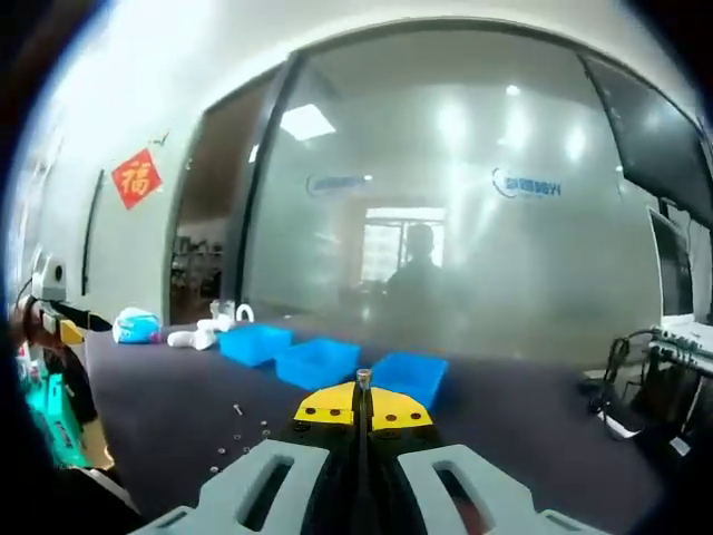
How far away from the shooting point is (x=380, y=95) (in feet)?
2.379

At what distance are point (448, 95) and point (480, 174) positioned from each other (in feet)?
1.152

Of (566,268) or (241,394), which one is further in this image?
(566,268)

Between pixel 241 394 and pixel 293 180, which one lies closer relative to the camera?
pixel 241 394

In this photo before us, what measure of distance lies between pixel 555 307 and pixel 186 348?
39.20 inches

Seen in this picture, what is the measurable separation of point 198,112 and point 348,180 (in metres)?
1.687

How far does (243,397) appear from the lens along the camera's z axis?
0.995 ft

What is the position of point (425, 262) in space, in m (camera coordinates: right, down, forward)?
(0.160, -0.038, 0.673)

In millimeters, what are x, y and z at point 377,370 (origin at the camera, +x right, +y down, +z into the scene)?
(13, 170, 399)

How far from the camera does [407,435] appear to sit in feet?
0.209

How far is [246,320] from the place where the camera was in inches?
32.86

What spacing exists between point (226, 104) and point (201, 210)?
0.880 metres

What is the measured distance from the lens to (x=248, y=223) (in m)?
0.902

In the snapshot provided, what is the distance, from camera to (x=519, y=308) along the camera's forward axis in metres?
0.574

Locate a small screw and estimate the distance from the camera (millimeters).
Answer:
[362, 379], 114 millimeters

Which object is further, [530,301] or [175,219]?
[175,219]

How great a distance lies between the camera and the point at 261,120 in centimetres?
88.7

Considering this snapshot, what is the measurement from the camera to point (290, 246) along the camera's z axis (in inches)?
32.92
